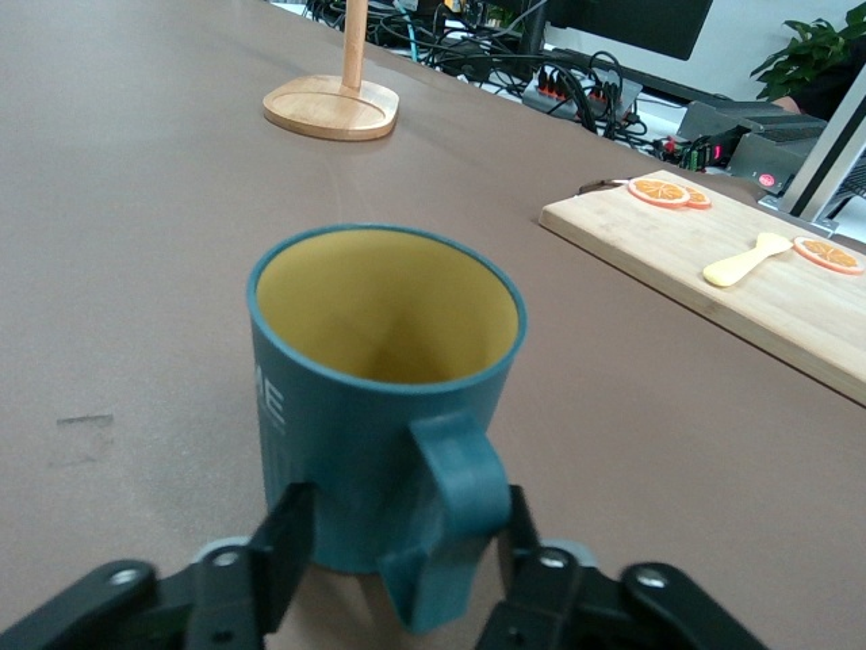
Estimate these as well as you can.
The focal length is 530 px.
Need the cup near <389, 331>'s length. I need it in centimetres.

approx. 11.6 centimetres

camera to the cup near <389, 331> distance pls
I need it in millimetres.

approx. 193 millimetres

